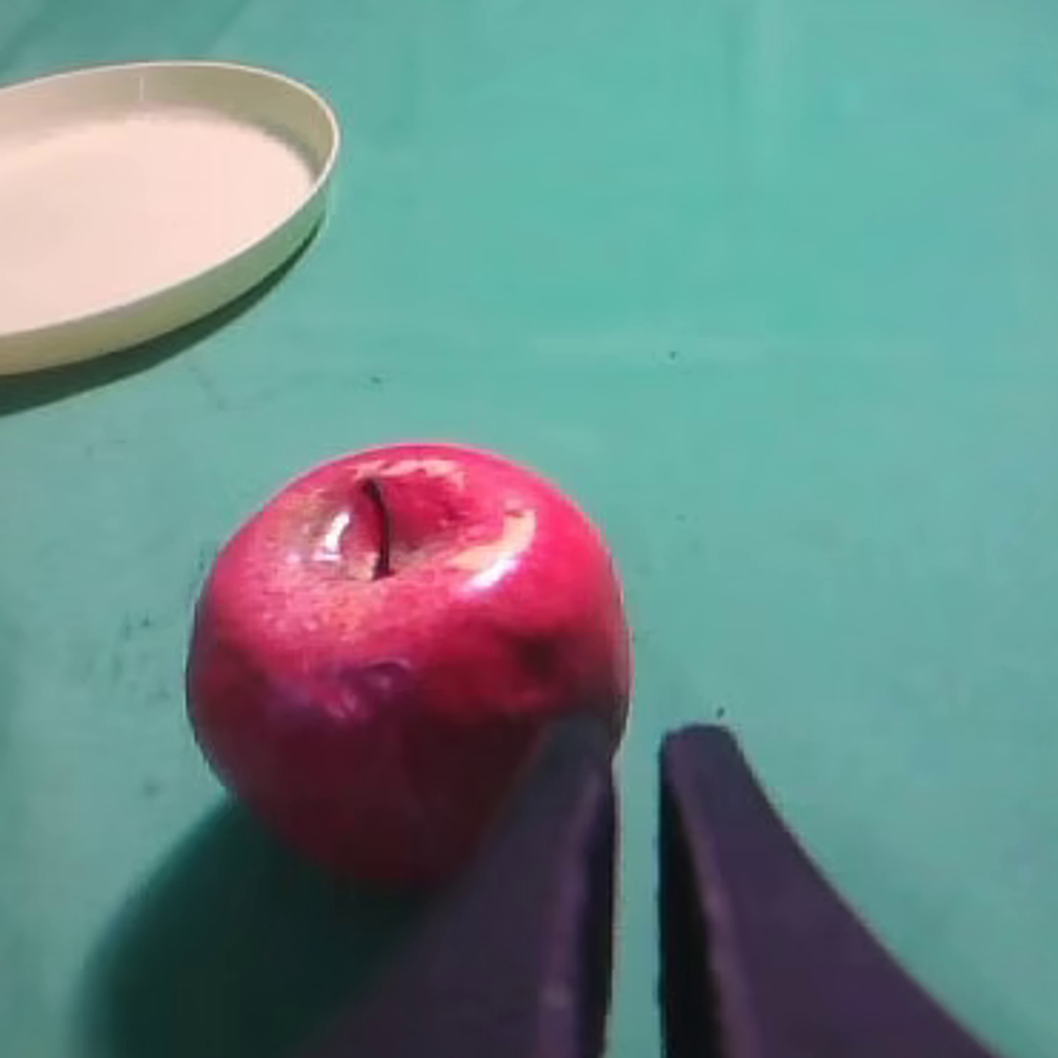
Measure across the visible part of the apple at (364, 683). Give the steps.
Physical size ≈ 7.4 cm
Edge pixels: (233, 789), (579, 511)
Apparent size = √((579 - 233)² + (789 - 511)²) = 444 px
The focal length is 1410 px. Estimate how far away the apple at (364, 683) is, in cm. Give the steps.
Distance = focal length × physical size / apparent size = 1410 × 7.4 / 444 = 23.5 cm
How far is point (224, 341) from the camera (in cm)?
41.8
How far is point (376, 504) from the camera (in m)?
0.249
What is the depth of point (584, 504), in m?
0.344
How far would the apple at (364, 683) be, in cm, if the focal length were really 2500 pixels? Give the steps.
Distance = focal length × physical size / apparent size = 2500 × 7.4 / 444 = 41.7 cm
